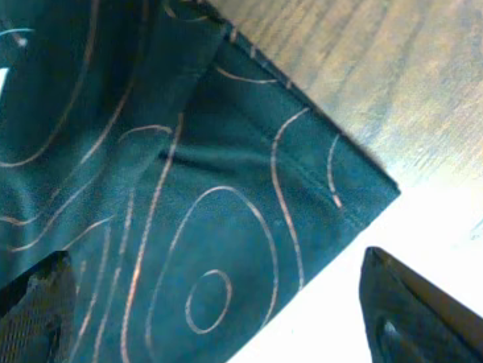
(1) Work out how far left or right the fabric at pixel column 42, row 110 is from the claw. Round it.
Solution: Looks like 6 centimeters to the left.
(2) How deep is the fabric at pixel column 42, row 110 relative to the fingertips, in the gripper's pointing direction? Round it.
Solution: The fabric at pixel column 42, row 110 is 8 centimeters ahead.
